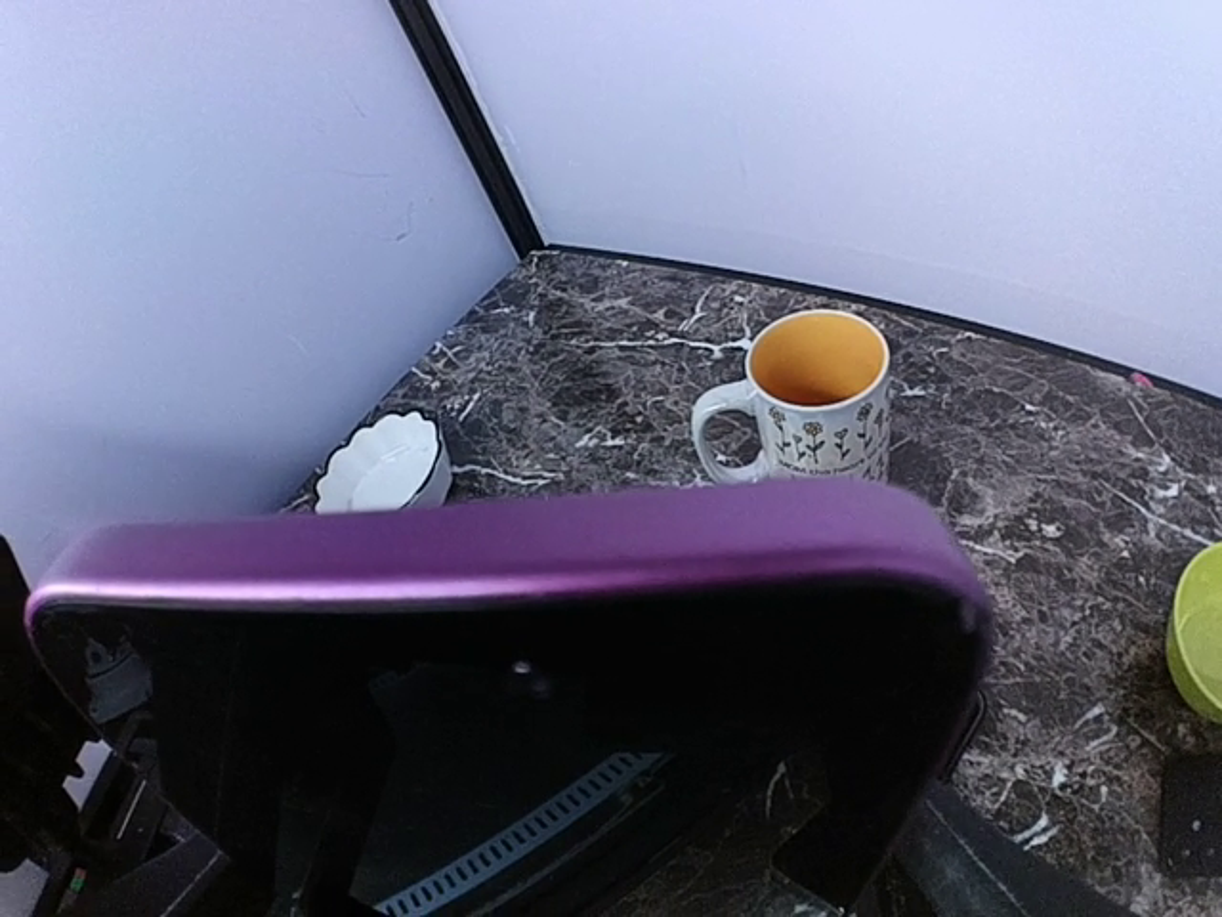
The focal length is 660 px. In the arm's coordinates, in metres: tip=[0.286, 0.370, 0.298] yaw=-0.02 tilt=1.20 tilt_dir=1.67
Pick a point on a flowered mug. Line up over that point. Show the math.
Flowered mug: pixel (795, 362)
Spot straight below the gripper: (596, 792)
Error right in the picture ≈ 0.076 m
Error up in the picture ≈ 0.300 m
Picture right, in the arm's axes = (cos(yaw), sin(yaw)) = (cos(-0.02), sin(-0.02)) = (1.000, -0.020)
Picture up, in the arm's axes = (-sin(yaw), cos(yaw)) = (0.020, 1.000)
Move = error right * picture right + error up * picture up = 0.076 * (1.000, -0.020) + 0.300 * (0.020, 1.000) = (0.082, 0.298) m
New position = tip + move = (0.286, 0.370) + (0.082, 0.298) = (0.368, 0.668) m
Length of the move = sqrt(0.082^2 + 0.298^2) = 0.309 m
Lined up before the move (within 0.02 m)? 0.309 >= 0.02, so no
